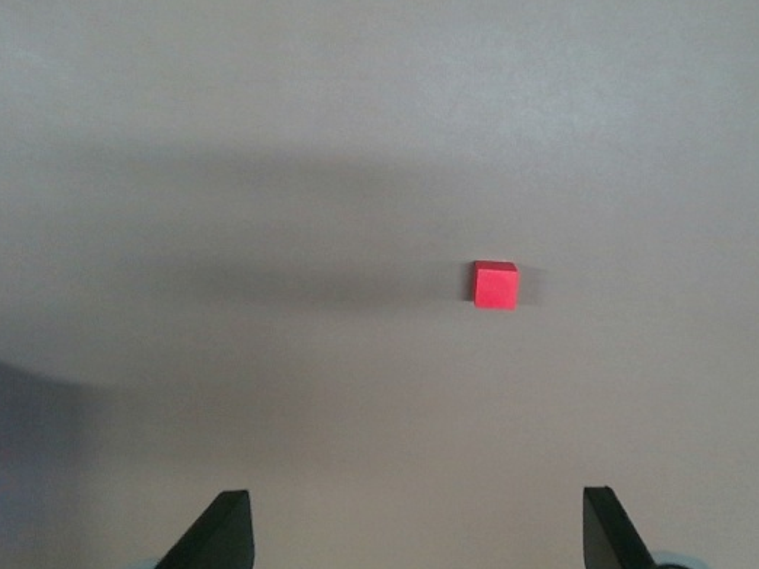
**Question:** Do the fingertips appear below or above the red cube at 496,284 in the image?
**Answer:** below

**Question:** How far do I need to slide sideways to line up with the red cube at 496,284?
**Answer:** 4.9cm to the right

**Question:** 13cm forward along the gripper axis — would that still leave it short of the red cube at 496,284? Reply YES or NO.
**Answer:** YES

